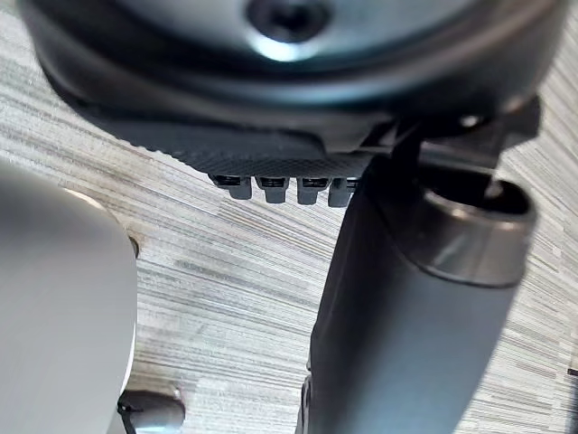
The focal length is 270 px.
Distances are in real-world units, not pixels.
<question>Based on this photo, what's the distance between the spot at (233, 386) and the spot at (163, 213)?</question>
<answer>39.4 cm</answer>
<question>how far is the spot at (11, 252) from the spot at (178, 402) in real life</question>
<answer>51.9 cm</answer>
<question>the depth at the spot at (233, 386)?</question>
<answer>58.4 cm</answer>
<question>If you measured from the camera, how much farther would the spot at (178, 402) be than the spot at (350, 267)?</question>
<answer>46.5 cm</answer>
